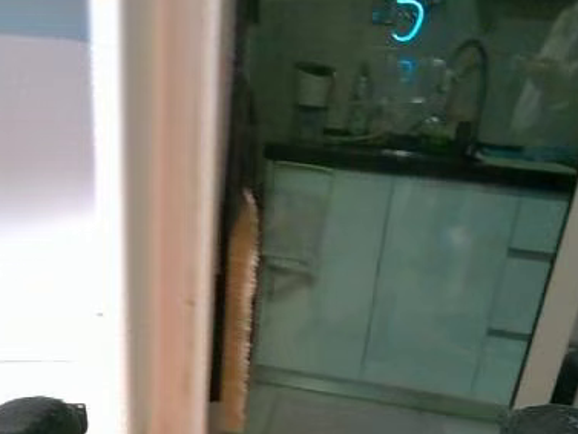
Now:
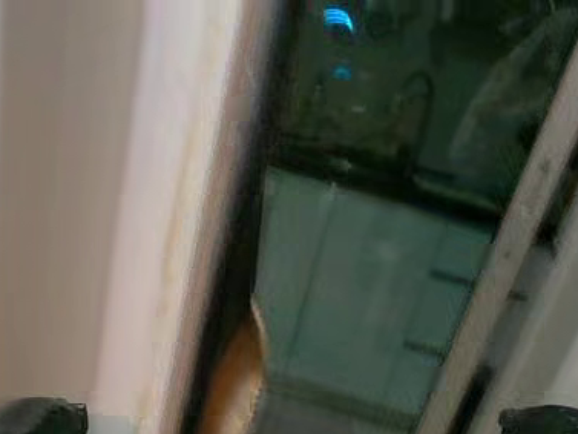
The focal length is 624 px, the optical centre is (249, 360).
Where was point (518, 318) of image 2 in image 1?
out of view
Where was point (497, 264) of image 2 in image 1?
out of view
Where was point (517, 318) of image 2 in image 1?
out of view
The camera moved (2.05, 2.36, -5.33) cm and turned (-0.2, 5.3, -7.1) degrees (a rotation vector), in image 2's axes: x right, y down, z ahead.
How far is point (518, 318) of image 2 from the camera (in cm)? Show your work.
In image 1: out of view, so can't triangulate
Depth ≈ 97.1 cm
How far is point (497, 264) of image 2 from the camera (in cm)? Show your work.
In image 1: out of view, so can't triangulate
Depth ≈ 96.5 cm
